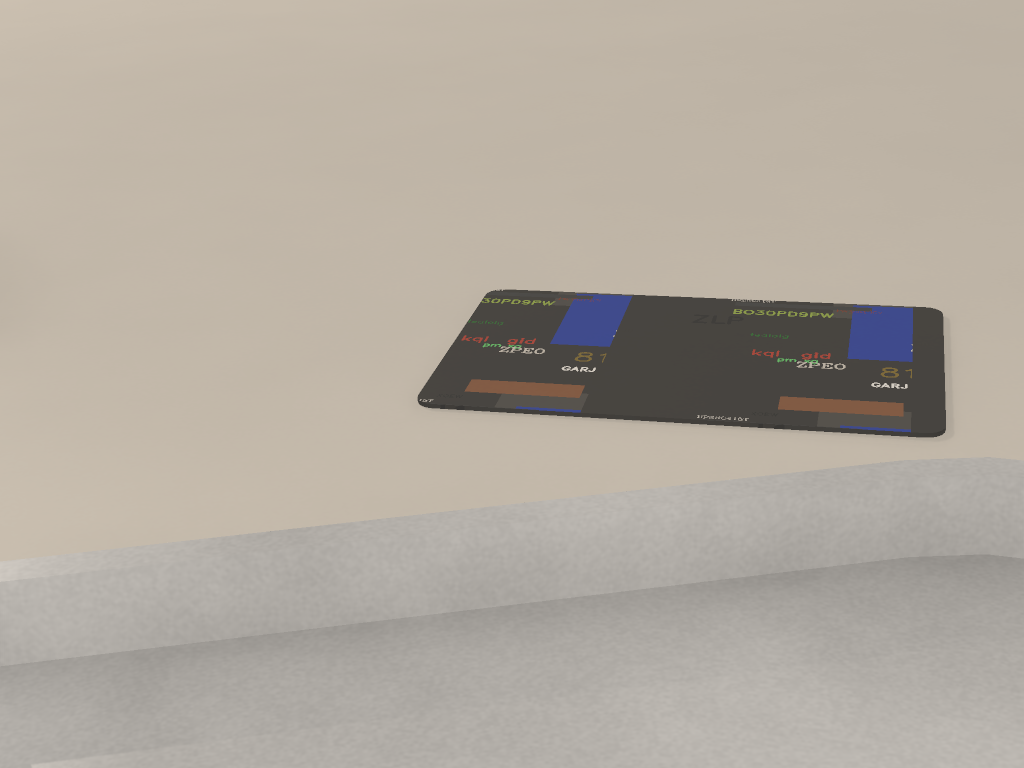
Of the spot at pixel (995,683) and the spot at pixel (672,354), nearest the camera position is the spot at pixel (995,683).
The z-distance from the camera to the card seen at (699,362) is 0.28 meters.
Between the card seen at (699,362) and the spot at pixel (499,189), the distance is 0.11 meters.
